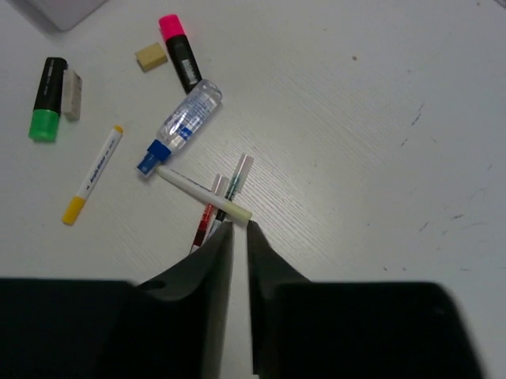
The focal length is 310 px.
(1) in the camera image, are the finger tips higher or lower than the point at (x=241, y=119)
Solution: lower
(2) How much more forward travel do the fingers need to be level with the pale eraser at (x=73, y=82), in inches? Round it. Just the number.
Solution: 10
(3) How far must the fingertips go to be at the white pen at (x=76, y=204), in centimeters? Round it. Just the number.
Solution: 27
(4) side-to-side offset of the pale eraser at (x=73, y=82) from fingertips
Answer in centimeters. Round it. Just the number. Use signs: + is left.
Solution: 20
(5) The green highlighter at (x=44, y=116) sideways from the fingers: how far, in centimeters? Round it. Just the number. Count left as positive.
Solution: 23
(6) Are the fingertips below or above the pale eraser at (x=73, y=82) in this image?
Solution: below
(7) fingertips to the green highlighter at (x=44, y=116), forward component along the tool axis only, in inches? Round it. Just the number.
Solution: 8
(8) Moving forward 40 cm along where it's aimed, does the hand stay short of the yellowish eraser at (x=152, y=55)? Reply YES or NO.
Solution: NO
